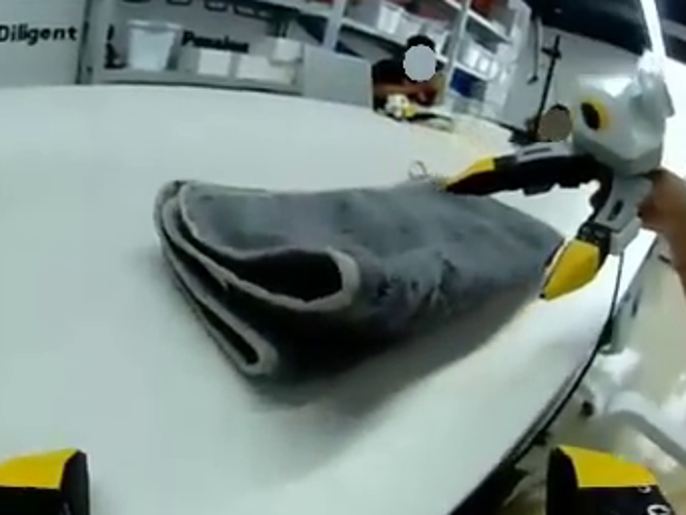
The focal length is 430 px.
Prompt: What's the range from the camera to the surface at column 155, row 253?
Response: 9.8 in.

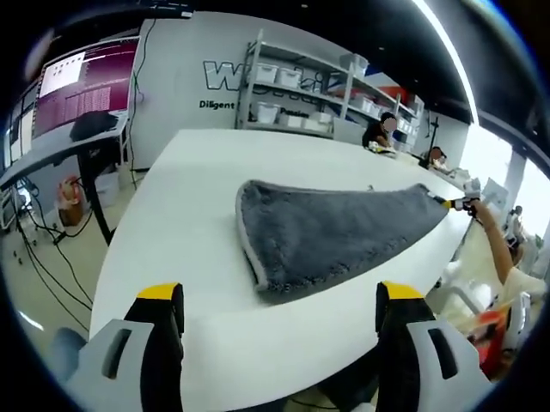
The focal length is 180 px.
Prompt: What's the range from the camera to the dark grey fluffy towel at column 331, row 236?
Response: 8.9 in.

